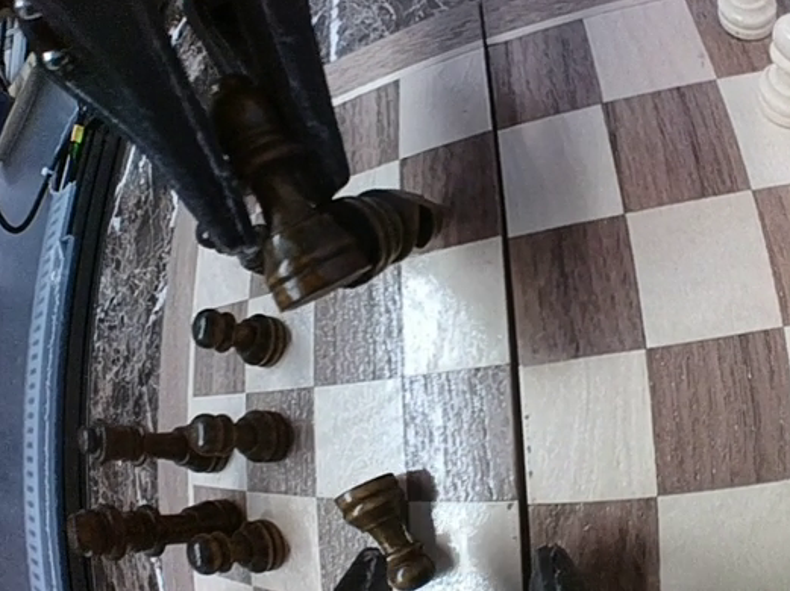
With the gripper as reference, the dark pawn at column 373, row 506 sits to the left.
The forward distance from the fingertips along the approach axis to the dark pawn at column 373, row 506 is 1.8 cm.
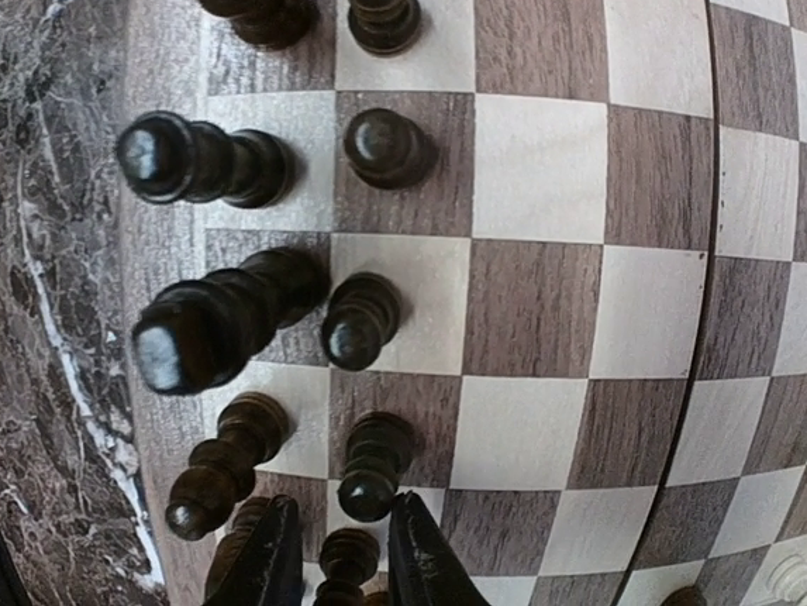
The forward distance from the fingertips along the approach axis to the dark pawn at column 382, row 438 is 1.3 cm.
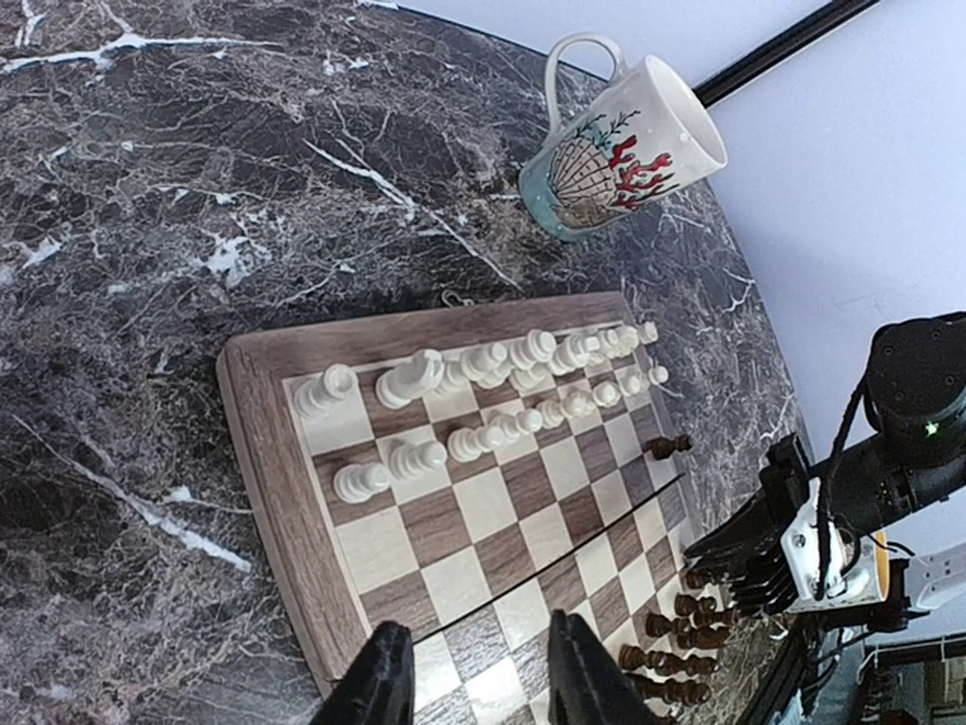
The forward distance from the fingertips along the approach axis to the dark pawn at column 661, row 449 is 22.1 cm.
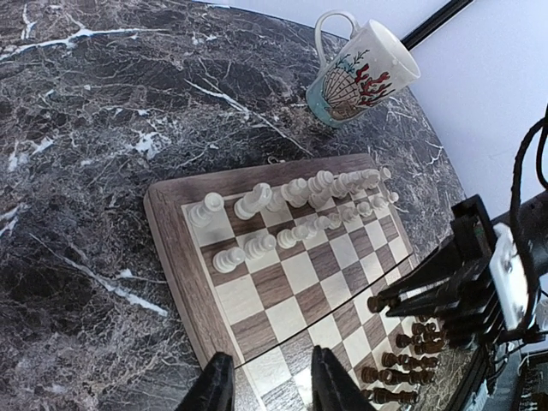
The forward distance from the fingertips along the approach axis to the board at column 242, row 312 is 9.0 cm.
